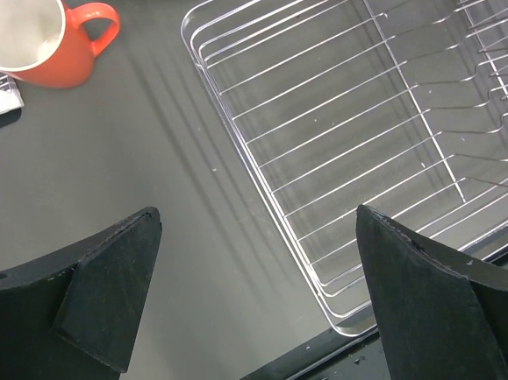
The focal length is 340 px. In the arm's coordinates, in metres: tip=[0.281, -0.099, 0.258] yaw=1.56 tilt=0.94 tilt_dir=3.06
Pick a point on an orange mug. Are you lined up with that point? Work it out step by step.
Orange mug: pixel (25, 31)
Where the gripper would land, going straight down: (237, 200)
Gap right in the picture ~ -0.214 m
Gap up in the picture ~ 0.168 m
Picture right, in the arm's axes = (cos(yaw), sin(yaw)) = (cos(1.56), sin(1.56)) = (0.011, 1.000)
Picture up, in the arm's axes = (-sin(yaw), cos(yaw)) = (-1.000, 0.011)
Move = gap right * picture right + gap up * picture up = -0.214 * (0.011, 1.000) + 0.168 * (-1.000, 0.011) = (-0.170, -0.212) m
Target = tip + move = (0.281, -0.099) + (-0.170, -0.212) = (0.111, -0.311) m
Length of the move = sqrt((-0.170)**2 + (-0.212)**2) = 0.272 m
Lined up (within 0.02 m)? 0.272 >= 0.02, so no
